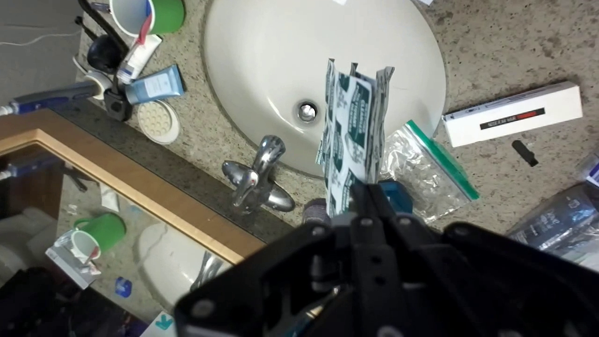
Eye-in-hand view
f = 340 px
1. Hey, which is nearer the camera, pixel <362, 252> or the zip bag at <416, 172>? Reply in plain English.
pixel <362, 252>
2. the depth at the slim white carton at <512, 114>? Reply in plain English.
Looks like 45.1 cm.
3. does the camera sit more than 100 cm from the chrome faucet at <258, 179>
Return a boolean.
false
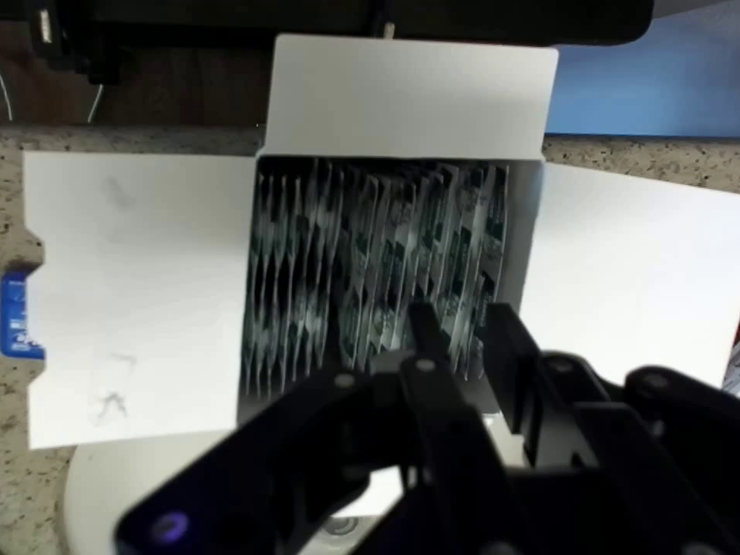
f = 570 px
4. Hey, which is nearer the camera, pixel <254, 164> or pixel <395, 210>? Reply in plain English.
pixel <254, 164>
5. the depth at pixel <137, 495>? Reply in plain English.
Looks like 37.5 cm.
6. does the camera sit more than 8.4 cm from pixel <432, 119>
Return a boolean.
true
